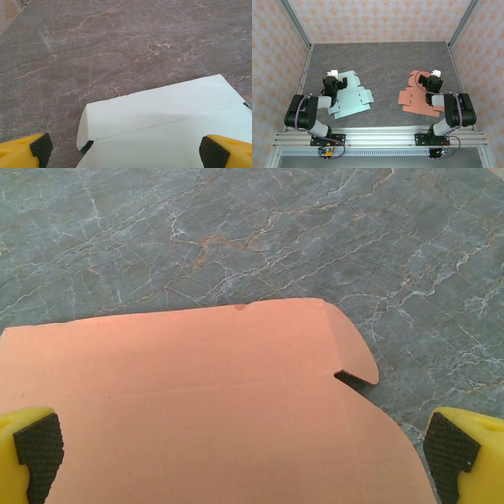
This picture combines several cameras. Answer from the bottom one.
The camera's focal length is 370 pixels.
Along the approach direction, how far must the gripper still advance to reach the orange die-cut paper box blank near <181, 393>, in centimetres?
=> 4.8 cm
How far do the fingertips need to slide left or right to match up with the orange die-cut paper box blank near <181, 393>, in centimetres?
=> 2.5 cm to the left
